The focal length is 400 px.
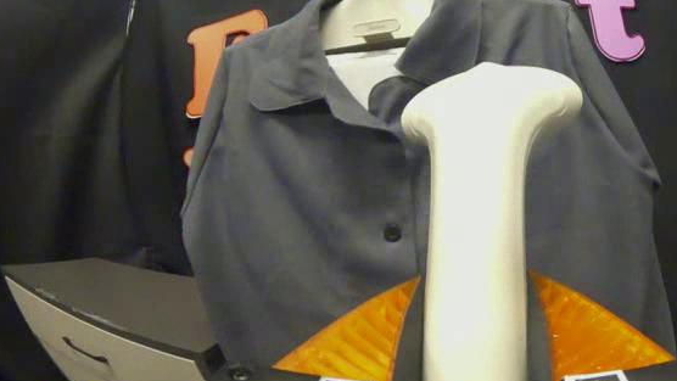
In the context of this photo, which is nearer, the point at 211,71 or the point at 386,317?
the point at 386,317

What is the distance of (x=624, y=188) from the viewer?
0.250 m

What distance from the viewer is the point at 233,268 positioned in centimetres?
37.3

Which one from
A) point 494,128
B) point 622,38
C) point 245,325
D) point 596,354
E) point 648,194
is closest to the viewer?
point 596,354

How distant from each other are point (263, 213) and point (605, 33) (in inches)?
37.88

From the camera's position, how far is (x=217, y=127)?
1.315 feet

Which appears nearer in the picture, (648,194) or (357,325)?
(357,325)

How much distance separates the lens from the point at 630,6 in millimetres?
745

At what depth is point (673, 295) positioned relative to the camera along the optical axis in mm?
706

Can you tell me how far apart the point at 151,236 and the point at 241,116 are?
0.988 m

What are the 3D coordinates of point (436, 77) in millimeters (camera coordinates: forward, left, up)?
(325, -83, 113)

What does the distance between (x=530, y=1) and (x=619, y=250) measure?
291 mm

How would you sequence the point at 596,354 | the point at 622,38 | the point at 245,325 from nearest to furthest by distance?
the point at 596,354
the point at 245,325
the point at 622,38

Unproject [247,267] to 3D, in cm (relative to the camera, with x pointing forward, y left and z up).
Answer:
(37.2, 9.0, -8.5)

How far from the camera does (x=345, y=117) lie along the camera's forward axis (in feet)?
1.065

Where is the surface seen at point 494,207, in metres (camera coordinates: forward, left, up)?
(0.129, -0.052, -0.008)

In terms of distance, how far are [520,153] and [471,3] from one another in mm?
266

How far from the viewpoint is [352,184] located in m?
0.342

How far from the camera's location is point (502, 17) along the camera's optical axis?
323 mm

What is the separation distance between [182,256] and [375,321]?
3.869 ft

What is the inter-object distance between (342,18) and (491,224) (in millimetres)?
350

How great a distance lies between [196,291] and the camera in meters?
0.645

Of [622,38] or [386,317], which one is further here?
[622,38]
